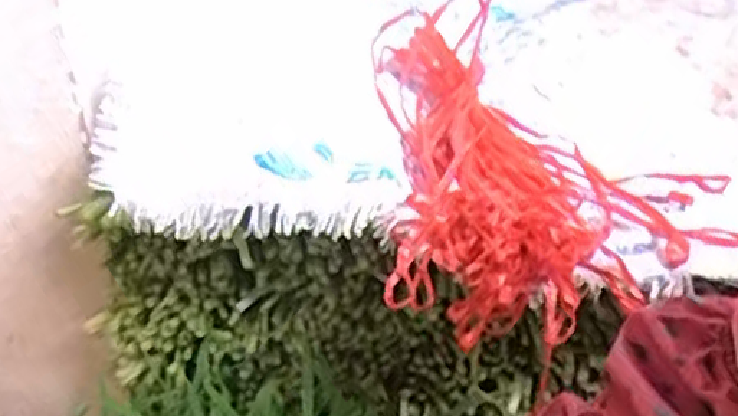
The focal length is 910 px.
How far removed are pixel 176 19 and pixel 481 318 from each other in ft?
1.777

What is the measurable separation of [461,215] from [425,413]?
0.618 ft

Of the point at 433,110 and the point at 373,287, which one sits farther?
the point at 433,110

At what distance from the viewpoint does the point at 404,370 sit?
2.166 ft

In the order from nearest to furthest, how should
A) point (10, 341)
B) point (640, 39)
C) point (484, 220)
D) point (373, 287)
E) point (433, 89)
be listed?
1. point (484, 220)
2. point (373, 287)
3. point (10, 341)
4. point (433, 89)
5. point (640, 39)

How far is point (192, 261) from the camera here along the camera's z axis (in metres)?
0.632

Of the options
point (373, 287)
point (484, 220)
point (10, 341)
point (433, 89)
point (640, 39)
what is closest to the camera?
point (484, 220)

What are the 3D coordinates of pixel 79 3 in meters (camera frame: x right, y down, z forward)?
(-0.219, -0.155, 0.690)

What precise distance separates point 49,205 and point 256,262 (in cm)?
16.3

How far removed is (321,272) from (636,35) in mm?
466

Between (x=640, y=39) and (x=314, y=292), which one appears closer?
(x=314, y=292)

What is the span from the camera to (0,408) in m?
0.740

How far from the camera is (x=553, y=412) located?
38.0 cm

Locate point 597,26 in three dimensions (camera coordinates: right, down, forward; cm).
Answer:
(23.5, -18.6, 92.4)

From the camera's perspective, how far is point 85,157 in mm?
671

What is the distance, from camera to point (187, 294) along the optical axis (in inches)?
25.78

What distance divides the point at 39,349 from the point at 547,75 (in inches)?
20.17

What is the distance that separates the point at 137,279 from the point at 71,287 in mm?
73

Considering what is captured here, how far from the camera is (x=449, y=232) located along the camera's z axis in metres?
0.541

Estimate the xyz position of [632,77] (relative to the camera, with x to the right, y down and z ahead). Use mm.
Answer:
(263, -131, 897)

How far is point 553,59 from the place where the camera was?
0.888 metres

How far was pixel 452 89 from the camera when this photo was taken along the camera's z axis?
0.796 m

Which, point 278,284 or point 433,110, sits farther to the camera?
point 433,110
